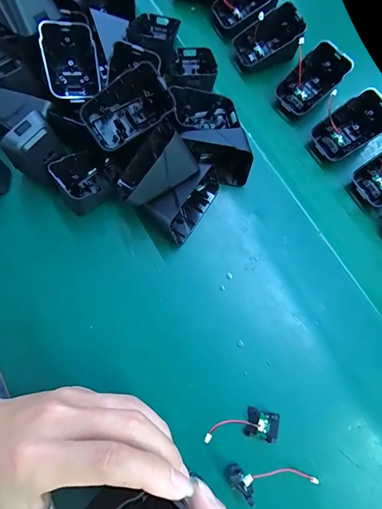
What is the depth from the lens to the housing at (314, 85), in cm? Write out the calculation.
Edges: (341, 51), (282, 114)
Actual size across the line of sight ≈ 8.7 cm
Size in the image = sqrt((341 - 282)^2 + (114 - 51)^2) = 86 px
Focal length ≈ 330 px
Distance from the camera = focal length * actual size / size in the image = 330 * 8.7 / 86 = 33.4 cm
